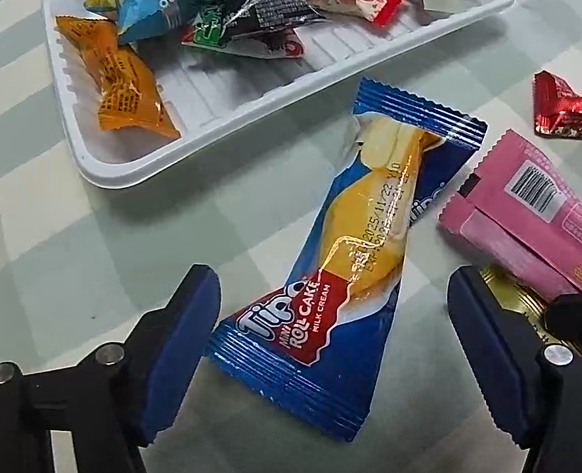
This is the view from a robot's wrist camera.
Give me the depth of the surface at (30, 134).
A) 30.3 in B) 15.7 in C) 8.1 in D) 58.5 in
C) 8.1 in

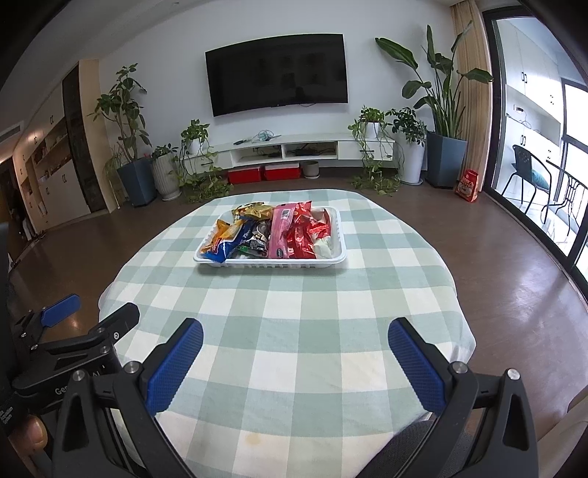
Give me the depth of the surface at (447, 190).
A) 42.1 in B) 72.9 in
B) 72.9 in

